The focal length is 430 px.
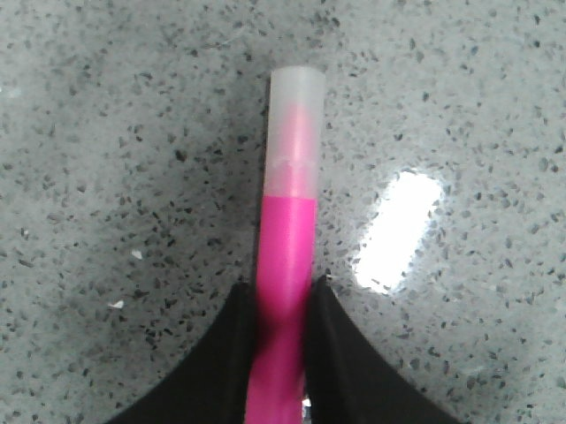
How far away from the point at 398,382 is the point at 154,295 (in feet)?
0.274

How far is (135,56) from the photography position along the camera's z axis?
133mm

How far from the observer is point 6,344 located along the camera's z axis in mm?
134

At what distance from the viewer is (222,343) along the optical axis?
8.3 centimetres

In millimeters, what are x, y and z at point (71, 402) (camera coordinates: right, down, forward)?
(-65, 63, 134)

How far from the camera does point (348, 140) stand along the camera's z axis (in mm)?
132

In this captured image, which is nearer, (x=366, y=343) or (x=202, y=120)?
(x=366, y=343)

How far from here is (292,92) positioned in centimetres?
11.4

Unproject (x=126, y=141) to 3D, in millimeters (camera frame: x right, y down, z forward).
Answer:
(-48, -16, 133)

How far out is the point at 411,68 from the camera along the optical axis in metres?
0.131

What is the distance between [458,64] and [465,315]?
75 millimetres

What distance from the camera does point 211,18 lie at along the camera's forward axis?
132mm

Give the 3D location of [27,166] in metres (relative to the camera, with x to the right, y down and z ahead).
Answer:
(-0.078, -0.008, 0.134)

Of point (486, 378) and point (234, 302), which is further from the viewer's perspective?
point (486, 378)

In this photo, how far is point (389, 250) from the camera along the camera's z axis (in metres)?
0.131

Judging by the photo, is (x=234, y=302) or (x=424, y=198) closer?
(x=234, y=302)

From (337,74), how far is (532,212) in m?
0.071

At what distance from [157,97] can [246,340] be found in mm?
81

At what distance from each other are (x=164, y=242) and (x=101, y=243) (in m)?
0.019

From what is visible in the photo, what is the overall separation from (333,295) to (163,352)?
0.195ft

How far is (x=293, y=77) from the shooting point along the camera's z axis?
11.4cm
